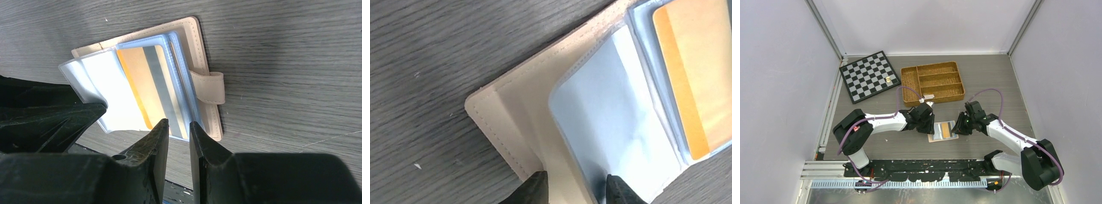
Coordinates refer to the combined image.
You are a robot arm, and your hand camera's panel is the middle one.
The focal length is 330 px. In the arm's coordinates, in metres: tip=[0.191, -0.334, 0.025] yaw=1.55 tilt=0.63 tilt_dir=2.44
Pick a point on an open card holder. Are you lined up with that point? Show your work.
Open card holder: pixel (514, 117)
Going straight down, the gripper lands at: (567, 173)
Offset right in the image ≈ -0.023 m
Offset up in the image ≈ 0.031 m
Image right, in the arm's axes = (cos(yaw), sin(yaw)) = (cos(1.55), sin(1.55)) = (0.021, 1.000)
Image up, in the arm's axes = (-sin(yaw), cos(yaw)) = (-1.000, 0.021)
Move = offset right * image right + offset up * image up = -0.023 * (0.021, 1.000) + 0.031 * (-1.000, 0.021) = (-0.031, -0.022) m
Target = tip + move = (0.191, -0.334) + (-0.031, -0.022) = (0.160, -0.356) m
Length of the move = sqrt((-0.031)^2 + (-0.022)^2) = 0.038 m
Lined up (within 0.02 m)? 0.038 >= 0.02, so no
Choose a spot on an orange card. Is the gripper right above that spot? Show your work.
Orange card: pixel (699, 72)
Going straight down, the gripper lands at: (567, 173)
Offset right in the image ≈ 0.061 m
Offset up in the image ≈ 0.045 m
Image right, in the arm's axes = (cos(yaw), sin(yaw)) = (cos(1.55), sin(1.55)) = (0.021, 1.000)
Image up, in the arm's axes = (-sin(yaw), cos(yaw)) = (-1.000, 0.021)
Move = offset right * image right + offset up * image up = 0.061 * (0.021, 1.000) + 0.045 * (-1.000, 0.021) = (-0.044, 0.062) m
Target = tip + move = (0.191, -0.334) + (-0.044, 0.062) = (0.147, -0.272) m
Length of the move = sqrt((-0.044)^2 + 0.062^2) = 0.076 m
Lined up (within 0.02 m)? 0.076 >= 0.02, so no
